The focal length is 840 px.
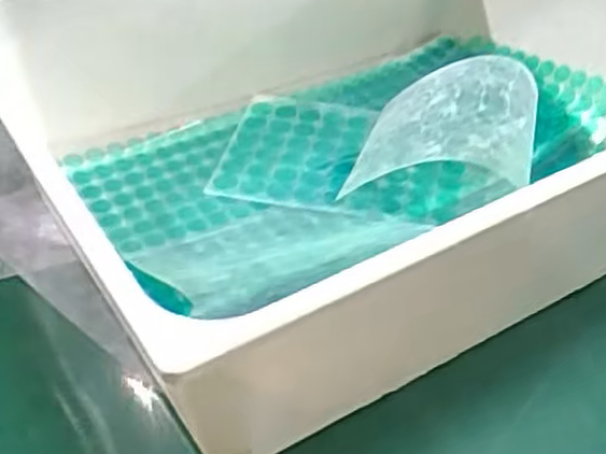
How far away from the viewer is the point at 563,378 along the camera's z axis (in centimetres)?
41.2

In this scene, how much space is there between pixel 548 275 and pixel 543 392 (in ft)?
0.19

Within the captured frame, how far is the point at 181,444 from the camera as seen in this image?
38.2 cm

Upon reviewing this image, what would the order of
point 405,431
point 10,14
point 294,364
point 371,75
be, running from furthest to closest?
1. point 371,75
2. point 10,14
3. point 405,431
4. point 294,364

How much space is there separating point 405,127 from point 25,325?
235mm

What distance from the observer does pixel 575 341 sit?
0.43 metres

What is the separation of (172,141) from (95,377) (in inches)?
6.73

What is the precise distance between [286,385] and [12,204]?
0.23m

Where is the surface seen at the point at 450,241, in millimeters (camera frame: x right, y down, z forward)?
(55, 5, 310)

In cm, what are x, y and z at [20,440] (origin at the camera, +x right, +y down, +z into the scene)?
(-12.7, 9.7, 38.4)

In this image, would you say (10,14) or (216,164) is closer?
(10,14)

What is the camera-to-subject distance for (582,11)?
0.52 metres

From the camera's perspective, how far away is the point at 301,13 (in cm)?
57.3

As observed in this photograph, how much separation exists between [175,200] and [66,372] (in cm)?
11.8

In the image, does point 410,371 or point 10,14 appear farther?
point 10,14

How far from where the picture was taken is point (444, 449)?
1.254 ft

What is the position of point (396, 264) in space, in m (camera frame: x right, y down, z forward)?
(0.034, 0.013, 0.302)

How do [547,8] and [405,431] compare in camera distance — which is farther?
[547,8]

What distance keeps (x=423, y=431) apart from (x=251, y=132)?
0.746ft

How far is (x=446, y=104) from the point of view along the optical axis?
47.9 cm

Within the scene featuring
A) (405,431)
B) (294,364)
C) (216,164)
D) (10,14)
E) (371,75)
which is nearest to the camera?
(294,364)

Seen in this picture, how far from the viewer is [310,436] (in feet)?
1.26

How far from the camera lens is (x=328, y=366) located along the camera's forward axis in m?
0.36
